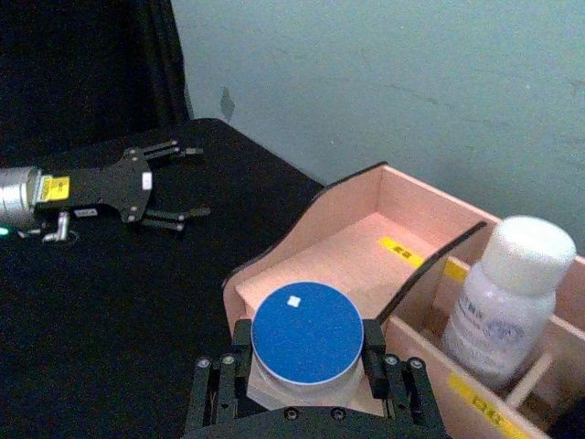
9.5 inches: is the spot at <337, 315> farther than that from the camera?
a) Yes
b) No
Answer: b)
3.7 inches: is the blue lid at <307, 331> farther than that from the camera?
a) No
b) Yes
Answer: b)
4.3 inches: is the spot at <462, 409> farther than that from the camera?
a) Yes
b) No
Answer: a)
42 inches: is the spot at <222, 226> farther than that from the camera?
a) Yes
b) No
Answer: b)
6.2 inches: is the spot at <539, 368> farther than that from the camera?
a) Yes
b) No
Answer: a)
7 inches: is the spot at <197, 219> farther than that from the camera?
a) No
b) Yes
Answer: b)
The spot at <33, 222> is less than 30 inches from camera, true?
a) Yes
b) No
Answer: a)
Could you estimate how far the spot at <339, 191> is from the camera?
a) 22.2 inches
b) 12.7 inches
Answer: b)
